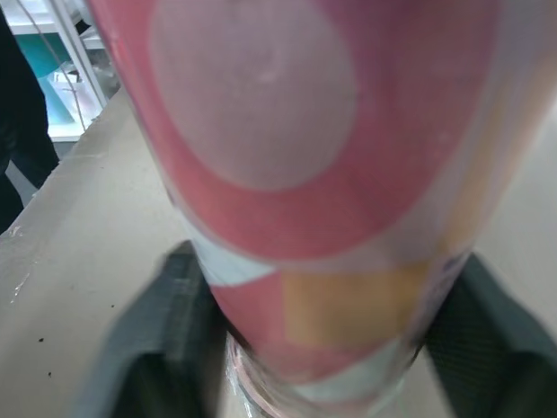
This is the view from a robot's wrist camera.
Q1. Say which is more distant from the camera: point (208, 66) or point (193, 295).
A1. Point (193, 295)

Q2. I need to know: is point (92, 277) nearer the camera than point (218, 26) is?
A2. No

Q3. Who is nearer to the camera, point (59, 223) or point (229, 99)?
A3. Point (229, 99)

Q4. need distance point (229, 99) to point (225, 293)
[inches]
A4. 1.3 inches

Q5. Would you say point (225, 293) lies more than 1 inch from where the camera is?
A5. Yes

